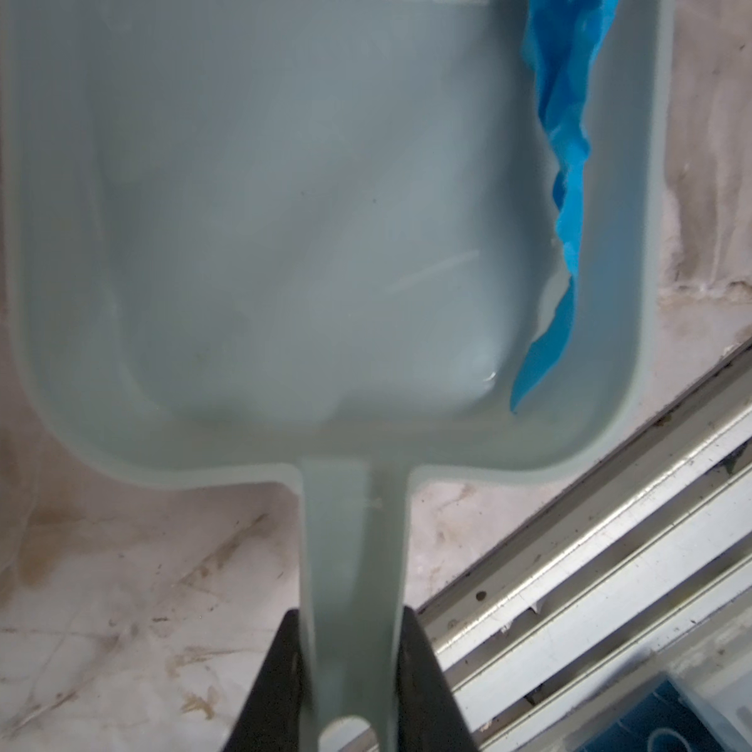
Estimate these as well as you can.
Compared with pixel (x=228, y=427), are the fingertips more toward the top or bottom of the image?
Bottom

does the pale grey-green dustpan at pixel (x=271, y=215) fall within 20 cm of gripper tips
Yes

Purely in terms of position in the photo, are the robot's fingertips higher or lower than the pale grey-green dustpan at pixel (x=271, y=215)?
Lower

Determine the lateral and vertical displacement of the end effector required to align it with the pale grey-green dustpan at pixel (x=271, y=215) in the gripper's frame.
1.6 cm left, 7.9 cm up

